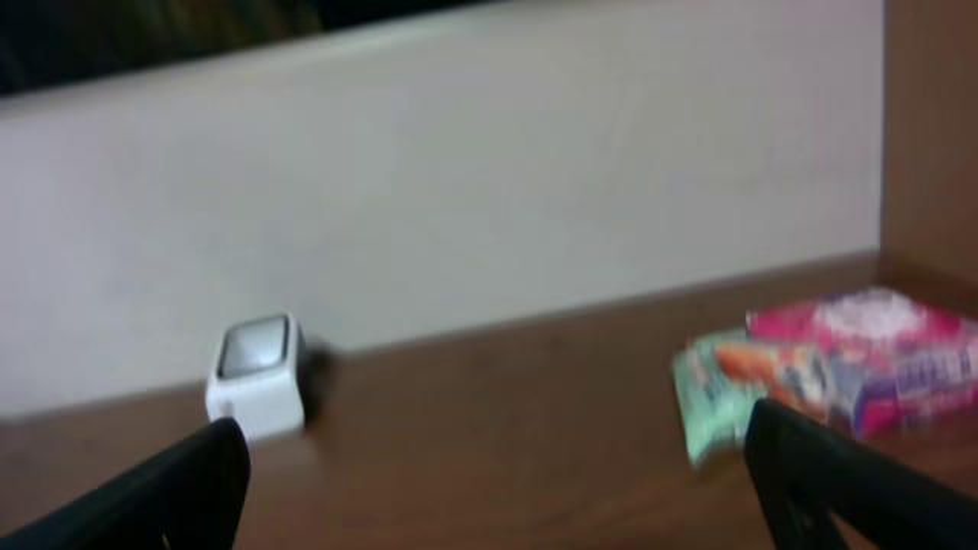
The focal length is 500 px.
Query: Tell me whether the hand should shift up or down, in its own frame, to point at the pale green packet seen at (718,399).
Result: down
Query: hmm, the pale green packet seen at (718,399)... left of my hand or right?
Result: right
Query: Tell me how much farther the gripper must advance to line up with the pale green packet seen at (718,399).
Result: 23.4cm
